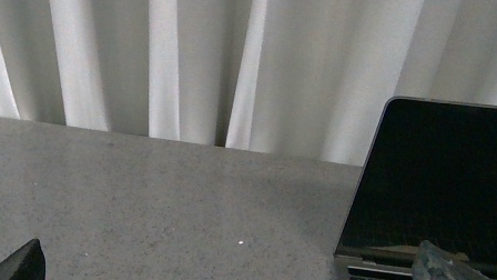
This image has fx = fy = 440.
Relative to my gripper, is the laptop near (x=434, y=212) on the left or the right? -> Right
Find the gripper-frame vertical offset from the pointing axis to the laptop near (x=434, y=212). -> 0.195 metres down
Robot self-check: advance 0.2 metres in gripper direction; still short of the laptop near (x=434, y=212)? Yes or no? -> Yes
